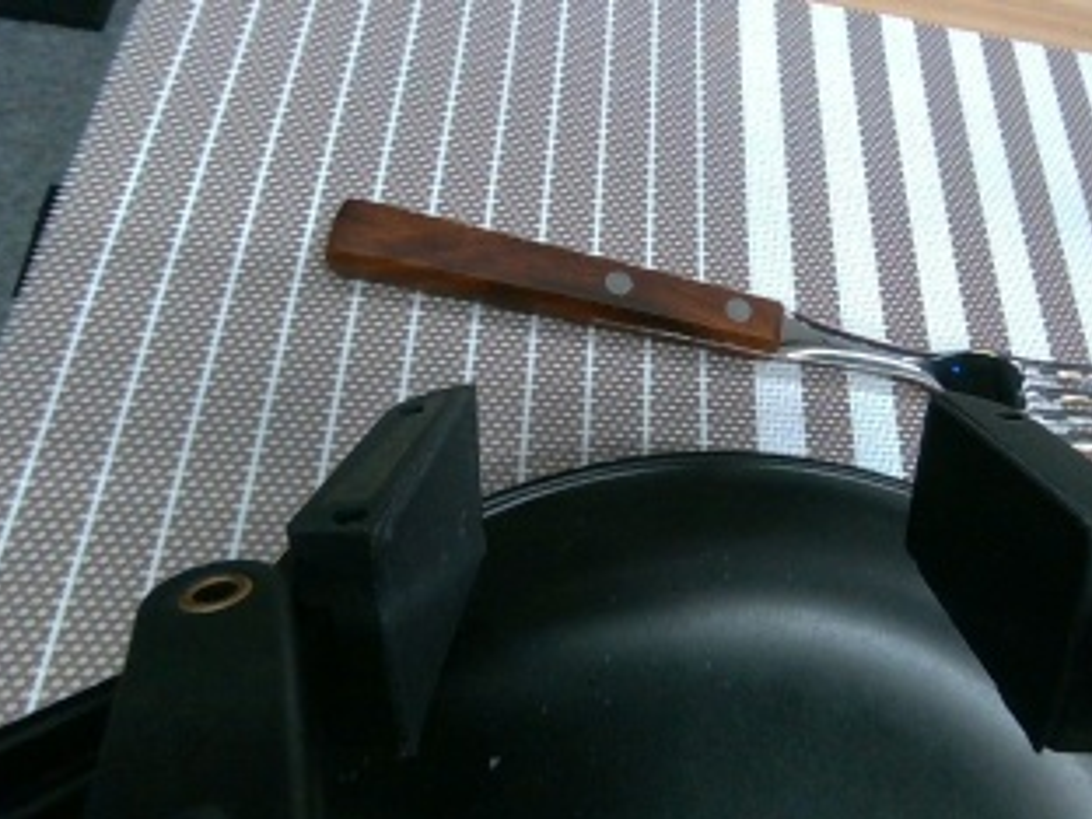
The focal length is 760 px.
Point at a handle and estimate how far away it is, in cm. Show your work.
Position in the image: (397, 246)
Opposite edges: (333, 234), (783, 324)
Size in the image = √((783 - 333)² + (324 - 234)²) = 459 px
Actual size ≈ 9.7 cm
Distance = focal length × actual size / size in the image = 760 × 9.7 / 459 = 16.1 cm
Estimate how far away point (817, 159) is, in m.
0.200
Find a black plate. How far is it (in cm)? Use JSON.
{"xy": [715, 680], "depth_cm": 12.2}
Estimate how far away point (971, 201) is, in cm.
20.5
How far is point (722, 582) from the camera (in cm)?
12.4
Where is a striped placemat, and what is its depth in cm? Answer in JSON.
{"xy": [936, 183], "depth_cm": 20.5}
